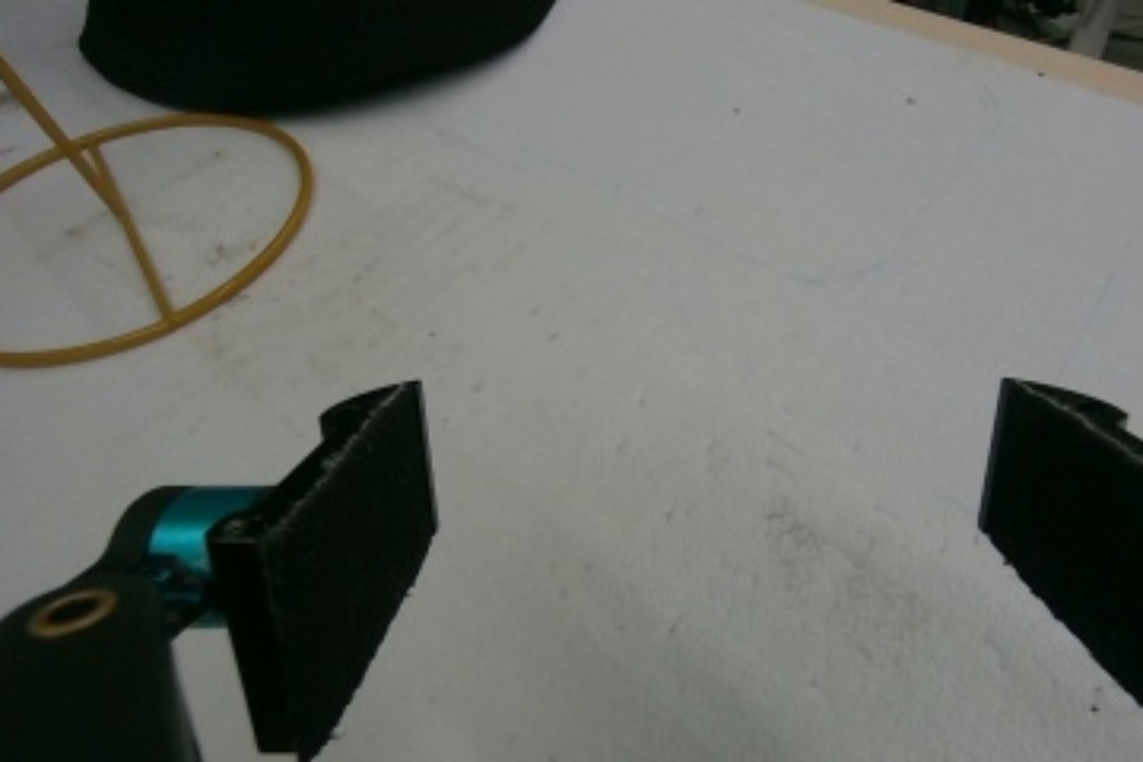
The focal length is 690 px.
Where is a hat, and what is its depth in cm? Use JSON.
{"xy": [198, 55], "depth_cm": 34.2}
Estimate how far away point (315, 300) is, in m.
0.266
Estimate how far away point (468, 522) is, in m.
0.206
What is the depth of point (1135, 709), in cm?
16.7
